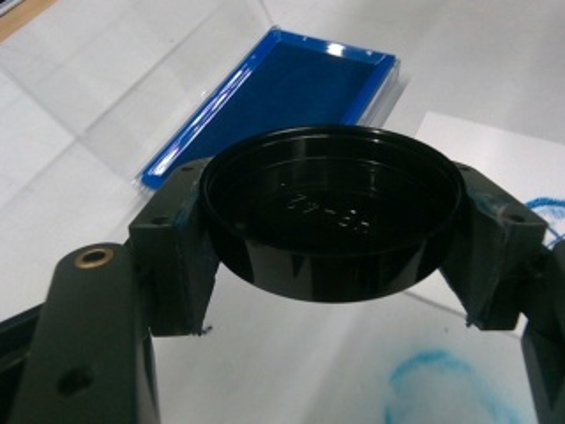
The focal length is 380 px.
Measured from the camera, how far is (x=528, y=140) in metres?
0.189

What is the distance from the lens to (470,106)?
0.207 meters

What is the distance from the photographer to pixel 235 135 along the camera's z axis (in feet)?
0.667

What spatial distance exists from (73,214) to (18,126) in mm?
98

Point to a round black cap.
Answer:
(332, 207)

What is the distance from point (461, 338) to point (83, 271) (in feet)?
0.443

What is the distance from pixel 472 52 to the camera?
0.231 meters

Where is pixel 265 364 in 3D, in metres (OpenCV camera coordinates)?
(-0.006, 0.061, 0.152)

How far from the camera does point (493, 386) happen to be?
0.135 metres

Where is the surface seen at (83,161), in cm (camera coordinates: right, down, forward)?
(-11.7, -3.0, 23.2)

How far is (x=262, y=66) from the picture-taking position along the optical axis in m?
0.230

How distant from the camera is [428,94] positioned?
21.7 cm

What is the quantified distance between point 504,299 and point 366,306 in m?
0.095

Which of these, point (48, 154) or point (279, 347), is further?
point (48, 154)

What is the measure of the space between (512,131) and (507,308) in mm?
162

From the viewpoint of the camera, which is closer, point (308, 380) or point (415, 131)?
point (308, 380)

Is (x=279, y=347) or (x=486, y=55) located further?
(x=486, y=55)

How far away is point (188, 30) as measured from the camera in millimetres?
290
